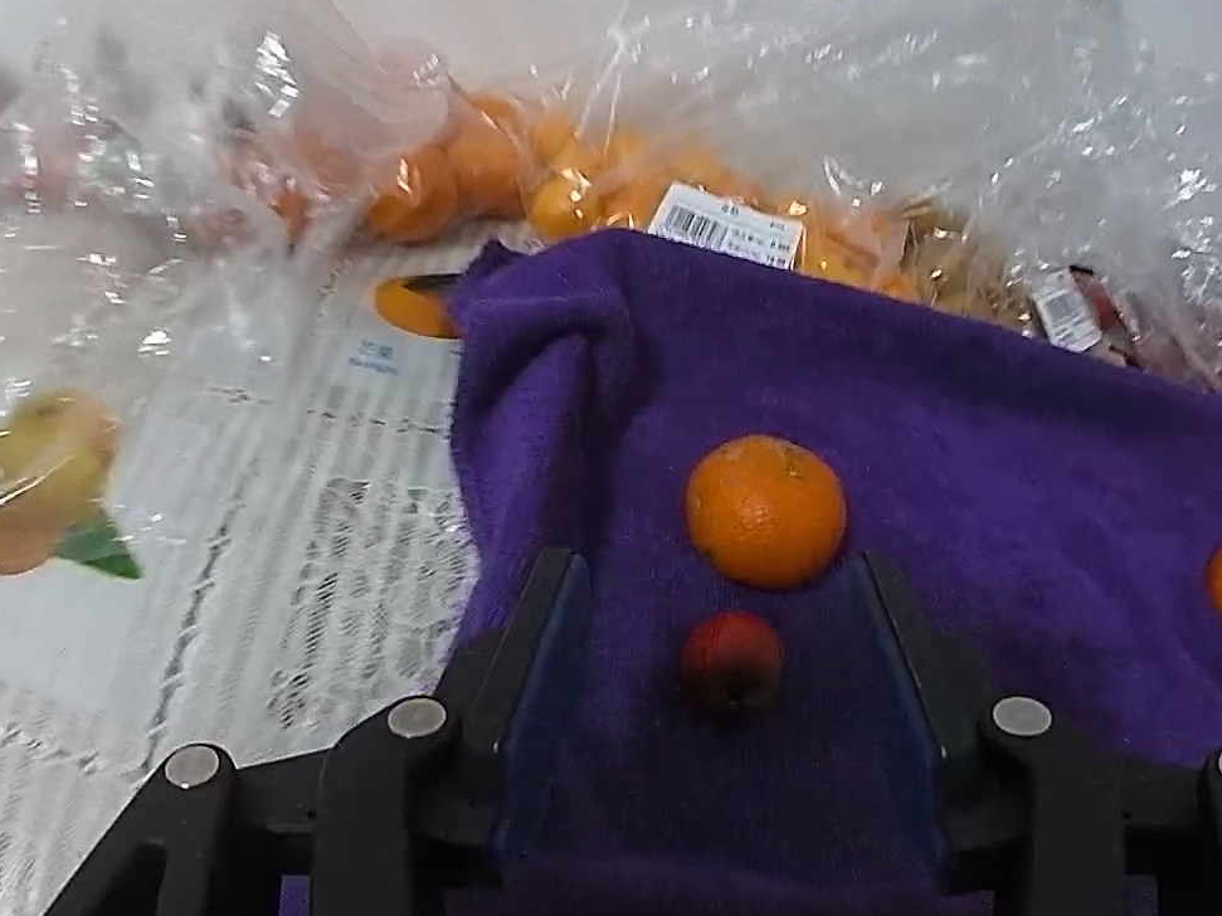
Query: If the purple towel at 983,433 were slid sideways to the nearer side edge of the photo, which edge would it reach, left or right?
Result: right
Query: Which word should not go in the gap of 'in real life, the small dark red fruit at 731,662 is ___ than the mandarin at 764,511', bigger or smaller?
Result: bigger
